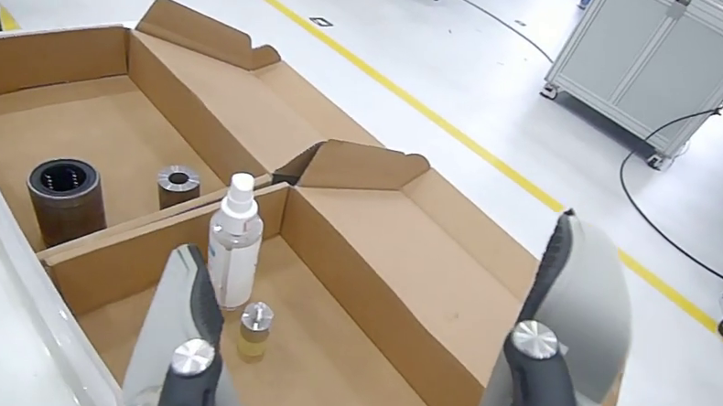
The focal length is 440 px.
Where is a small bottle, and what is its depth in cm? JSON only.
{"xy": [237, 227], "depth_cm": 32.4}
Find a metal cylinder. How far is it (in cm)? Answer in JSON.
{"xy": [62, 186], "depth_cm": 37.0}
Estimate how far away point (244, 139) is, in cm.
46.3
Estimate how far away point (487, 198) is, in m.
1.798
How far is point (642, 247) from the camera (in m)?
1.996
